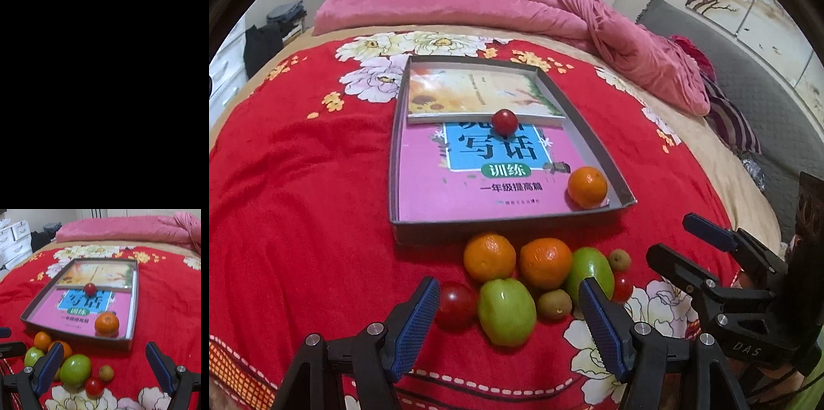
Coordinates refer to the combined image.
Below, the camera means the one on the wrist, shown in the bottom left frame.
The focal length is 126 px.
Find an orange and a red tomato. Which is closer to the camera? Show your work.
Orange: at (107, 324), depth ≈ 19.4 cm
Red tomato: at (90, 289), depth ≈ 28.3 cm
Compare the depths: 19.4 < 28.3
Closer: orange
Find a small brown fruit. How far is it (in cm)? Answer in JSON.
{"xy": [106, 373], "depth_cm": 15.9}
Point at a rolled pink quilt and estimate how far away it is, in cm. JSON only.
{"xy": [148, 229], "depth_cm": 60.4}
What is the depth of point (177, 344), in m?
0.18
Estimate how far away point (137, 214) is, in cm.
193.6
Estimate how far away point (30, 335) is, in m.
0.23
